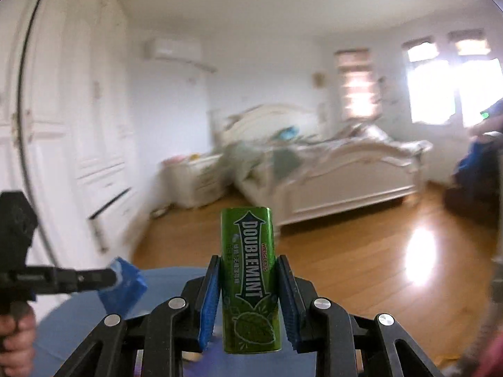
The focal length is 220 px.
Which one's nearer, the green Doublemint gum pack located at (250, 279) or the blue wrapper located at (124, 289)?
green Doublemint gum pack
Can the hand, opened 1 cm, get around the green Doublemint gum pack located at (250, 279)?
No
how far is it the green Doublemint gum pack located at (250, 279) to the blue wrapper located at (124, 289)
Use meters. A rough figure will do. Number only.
0.14
